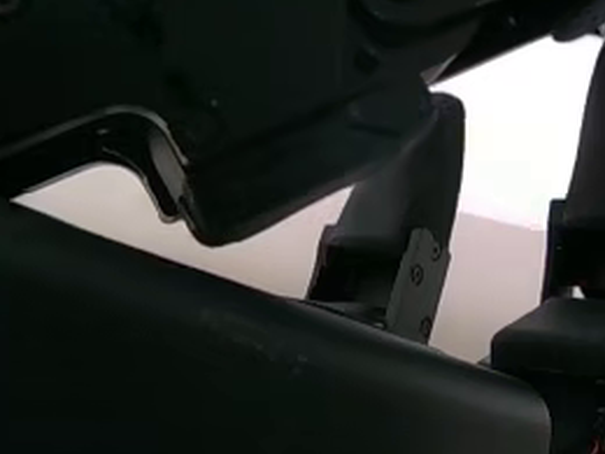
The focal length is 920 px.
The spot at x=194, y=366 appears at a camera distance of 6.6 cm.
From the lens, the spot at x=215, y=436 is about 6.7 cm away.
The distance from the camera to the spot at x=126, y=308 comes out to 6.3 cm.
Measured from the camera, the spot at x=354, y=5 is 8.6 cm away.
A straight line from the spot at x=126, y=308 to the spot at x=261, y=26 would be 3.1 cm long.
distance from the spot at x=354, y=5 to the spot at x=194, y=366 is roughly 3.8 cm
